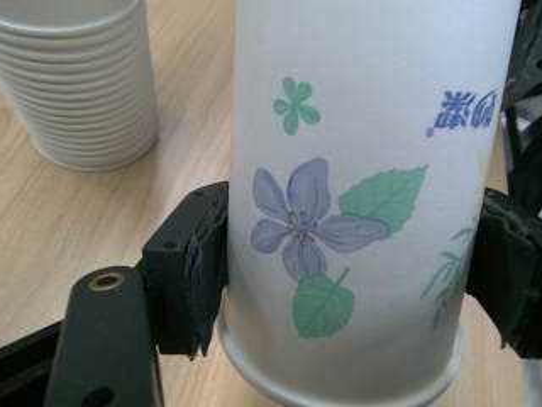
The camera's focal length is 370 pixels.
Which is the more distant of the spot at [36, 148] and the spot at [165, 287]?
spot at [36, 148]

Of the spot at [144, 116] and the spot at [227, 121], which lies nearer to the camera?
spot at [144, 116]

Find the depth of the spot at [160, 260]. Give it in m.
0.071

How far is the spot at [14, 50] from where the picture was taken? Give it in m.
0.155

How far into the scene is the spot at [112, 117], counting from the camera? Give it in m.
0.198

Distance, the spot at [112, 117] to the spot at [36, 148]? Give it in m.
0.063

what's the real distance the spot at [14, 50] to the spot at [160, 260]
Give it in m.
0.136

